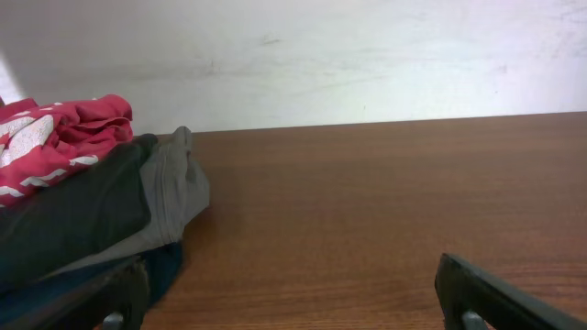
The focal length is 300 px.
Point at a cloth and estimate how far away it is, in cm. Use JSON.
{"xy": [76, 218], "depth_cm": 23.6}
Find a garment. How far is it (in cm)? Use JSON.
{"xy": [176, 184], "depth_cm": 32.0}
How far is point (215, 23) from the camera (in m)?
0.533
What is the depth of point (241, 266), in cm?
31.4
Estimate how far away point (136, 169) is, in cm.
28.1
